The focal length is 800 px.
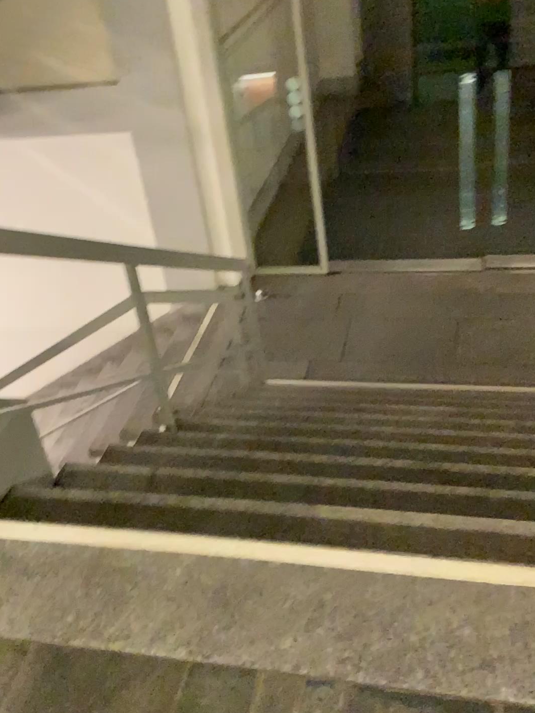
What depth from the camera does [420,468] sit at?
9.28 feet

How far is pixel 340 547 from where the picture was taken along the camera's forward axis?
201cm

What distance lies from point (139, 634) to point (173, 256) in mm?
2063

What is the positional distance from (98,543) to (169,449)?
114 centimetres

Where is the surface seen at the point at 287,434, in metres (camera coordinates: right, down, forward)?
(0.08, 0.33, 3.44)

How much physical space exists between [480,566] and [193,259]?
7.44 ft

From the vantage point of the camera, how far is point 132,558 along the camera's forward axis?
1.94m

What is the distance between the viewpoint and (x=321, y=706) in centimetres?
156

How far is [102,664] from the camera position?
1.71 metres

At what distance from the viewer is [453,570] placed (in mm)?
1865

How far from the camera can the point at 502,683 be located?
60.9 inches

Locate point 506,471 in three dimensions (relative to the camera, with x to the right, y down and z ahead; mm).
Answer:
(800, 383, 2746)

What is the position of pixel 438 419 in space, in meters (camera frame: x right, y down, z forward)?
(0.80, 0.29, 3.79)

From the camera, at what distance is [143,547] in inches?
76.6

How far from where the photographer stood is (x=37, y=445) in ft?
8.51

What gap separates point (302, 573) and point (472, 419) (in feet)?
6.91
